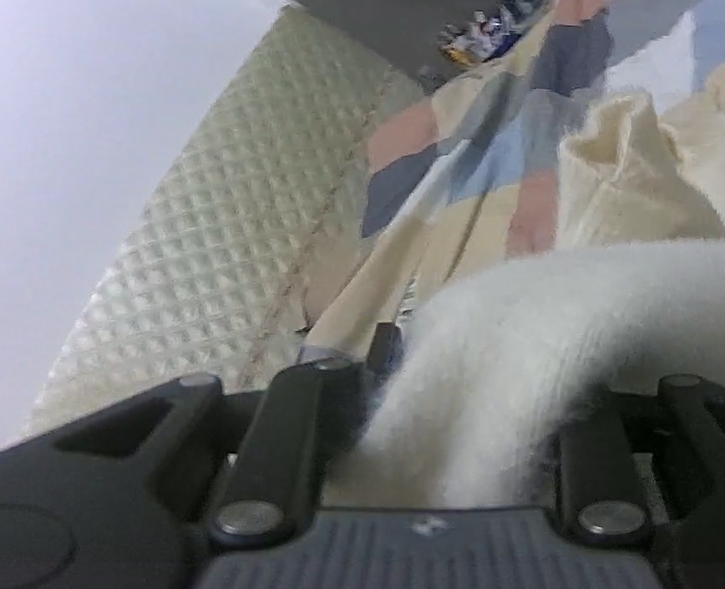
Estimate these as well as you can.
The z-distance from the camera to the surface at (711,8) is 0.62m.
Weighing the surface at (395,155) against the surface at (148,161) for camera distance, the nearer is the surface at (395,155).
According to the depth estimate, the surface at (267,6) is 1.73m from the camera.
